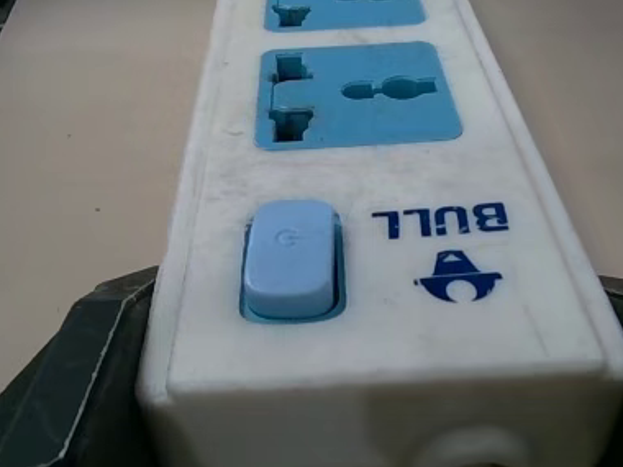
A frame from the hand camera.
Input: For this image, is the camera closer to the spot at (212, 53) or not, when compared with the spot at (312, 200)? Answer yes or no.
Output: No
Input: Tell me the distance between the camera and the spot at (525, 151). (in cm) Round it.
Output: Close to 10 centimeters.
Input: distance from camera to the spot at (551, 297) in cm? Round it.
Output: Roughly 8 centimeters from the viewpoint.
